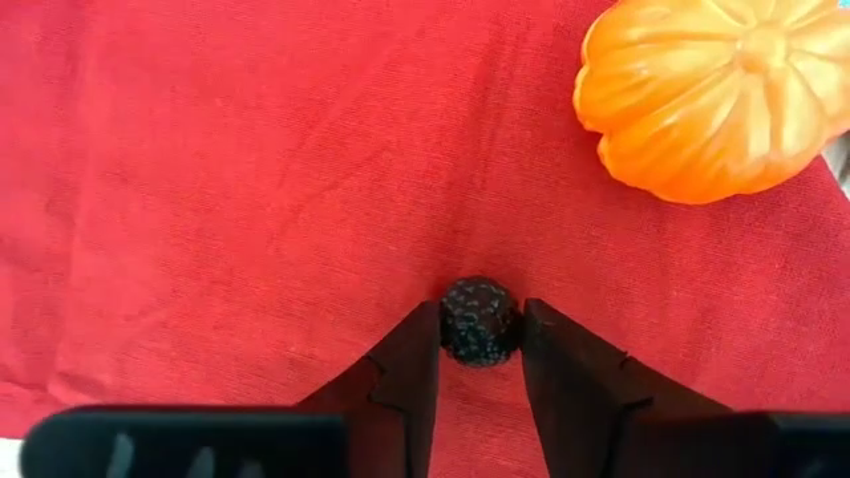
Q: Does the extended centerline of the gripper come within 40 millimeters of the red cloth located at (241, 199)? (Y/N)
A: N
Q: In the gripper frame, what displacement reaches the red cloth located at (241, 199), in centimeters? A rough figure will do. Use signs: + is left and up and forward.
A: (6, 3, 2)
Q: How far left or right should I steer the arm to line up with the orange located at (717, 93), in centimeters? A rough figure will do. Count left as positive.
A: -4
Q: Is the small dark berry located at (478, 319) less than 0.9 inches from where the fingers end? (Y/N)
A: Y
